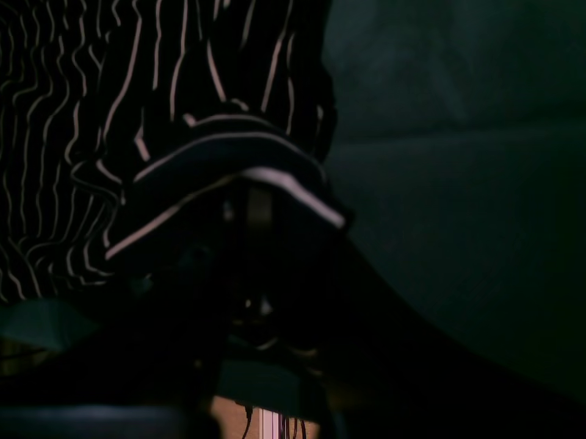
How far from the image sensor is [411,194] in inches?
7.59

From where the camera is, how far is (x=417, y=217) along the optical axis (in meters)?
0.190

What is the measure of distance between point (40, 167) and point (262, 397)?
297 mm

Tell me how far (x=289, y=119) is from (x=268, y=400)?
176mm

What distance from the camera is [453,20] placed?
0.198 metres

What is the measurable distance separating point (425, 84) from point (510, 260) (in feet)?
0.349

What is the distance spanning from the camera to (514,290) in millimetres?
170

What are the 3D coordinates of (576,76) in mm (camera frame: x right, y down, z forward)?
(140, -71, 174)

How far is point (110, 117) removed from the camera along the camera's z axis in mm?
277

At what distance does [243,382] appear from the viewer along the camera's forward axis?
0.692 ft

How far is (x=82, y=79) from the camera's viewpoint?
301mm

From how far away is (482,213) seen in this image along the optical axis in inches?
7.08

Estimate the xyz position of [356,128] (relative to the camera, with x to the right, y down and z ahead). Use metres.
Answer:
(0.038, -0.056, 0.209)

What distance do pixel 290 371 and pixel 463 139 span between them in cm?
16.6

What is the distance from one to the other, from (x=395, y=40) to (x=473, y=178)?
0.318 ft

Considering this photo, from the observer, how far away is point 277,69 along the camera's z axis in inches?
8.83

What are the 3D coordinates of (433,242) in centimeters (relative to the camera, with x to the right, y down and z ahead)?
(7.5, 1.3, 18.6)
